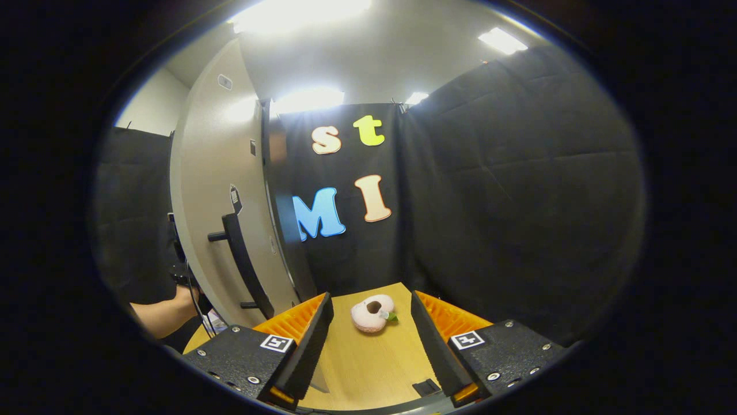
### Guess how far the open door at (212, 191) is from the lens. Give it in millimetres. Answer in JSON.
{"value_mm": 158}

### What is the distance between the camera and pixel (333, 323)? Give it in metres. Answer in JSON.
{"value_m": 0.625}

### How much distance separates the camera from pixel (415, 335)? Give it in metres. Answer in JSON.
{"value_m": 0.504}

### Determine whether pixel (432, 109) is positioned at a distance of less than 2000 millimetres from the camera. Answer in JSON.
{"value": true}

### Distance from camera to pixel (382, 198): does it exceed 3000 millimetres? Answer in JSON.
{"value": false}

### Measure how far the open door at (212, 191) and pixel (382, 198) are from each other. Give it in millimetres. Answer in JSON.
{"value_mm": 984}

